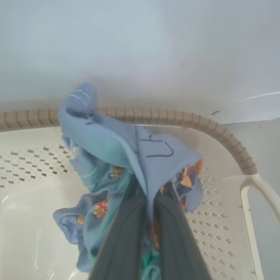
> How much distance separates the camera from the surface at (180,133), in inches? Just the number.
6.1
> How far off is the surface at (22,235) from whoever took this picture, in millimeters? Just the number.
243
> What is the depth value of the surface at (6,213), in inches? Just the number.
9.7
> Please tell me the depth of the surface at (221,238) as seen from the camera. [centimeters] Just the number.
17.9
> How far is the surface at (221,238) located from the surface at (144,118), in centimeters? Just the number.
13.9
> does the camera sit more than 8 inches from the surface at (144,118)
No.
